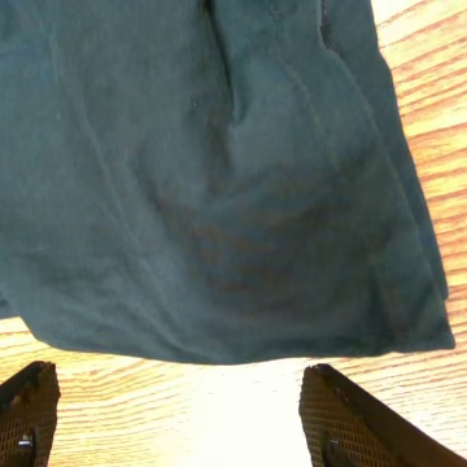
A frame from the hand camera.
To aim straight at the dark garment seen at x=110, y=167, how far up or down in the gripper's frame should the gripper travel? In centimetres, please. Count down as positive.
-1.4
From the tips of the fingers, how far forward along the approach axis is the dark garment? In centimetres, please.
12.7
Where's the dark garment relative to the claw, left or right?
left
